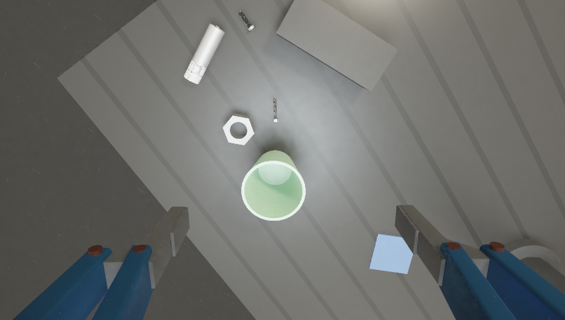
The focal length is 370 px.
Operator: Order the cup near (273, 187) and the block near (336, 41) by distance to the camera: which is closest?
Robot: the block
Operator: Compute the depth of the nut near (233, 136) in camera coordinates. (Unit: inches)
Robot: 17.1 inches
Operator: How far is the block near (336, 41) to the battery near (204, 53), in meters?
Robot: 0.143 meters
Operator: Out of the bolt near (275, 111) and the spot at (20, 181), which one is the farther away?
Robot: the spot at (20, 181)
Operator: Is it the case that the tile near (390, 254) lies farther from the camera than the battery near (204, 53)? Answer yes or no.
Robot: yes
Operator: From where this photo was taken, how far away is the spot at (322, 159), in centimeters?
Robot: 45.5 centimeters
